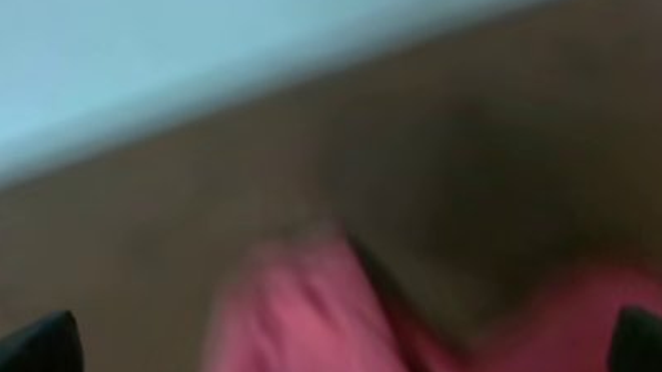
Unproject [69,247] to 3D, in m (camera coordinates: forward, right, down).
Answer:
(0.353, -0.168, 0.039)

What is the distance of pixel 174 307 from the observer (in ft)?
1.031

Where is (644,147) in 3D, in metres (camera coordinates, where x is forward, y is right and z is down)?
(0.279, 0.165, -0.020)

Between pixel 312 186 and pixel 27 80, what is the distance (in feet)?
0.673

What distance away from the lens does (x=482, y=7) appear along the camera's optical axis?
0.345 meters

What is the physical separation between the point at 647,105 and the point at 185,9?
0.889ft

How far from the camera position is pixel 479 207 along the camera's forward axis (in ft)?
0.952

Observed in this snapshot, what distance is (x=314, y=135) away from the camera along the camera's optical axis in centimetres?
33.8

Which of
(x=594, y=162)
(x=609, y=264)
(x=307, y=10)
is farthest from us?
(x=307, y=10)

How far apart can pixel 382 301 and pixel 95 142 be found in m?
0.237

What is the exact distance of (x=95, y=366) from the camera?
31.3 centimetres

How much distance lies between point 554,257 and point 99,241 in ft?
0.888

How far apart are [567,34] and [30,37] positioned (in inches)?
12.85

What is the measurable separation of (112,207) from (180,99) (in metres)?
0.087

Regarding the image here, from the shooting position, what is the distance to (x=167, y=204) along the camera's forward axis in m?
0.346

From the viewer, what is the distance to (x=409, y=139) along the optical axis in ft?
1.045

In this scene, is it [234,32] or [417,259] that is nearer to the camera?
[417,259]

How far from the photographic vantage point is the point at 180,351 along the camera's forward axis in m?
0.303

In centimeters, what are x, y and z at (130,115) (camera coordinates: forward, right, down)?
(38.7, -14.3, -5.0)

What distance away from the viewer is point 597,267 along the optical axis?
26.1 centimetres

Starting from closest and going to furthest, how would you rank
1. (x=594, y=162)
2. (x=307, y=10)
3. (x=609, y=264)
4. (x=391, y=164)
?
(x=609, y=264) → (x=594, y=162) → (x=391, y=164) → (x=307, y=10)

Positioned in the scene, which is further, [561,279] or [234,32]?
[234,32]
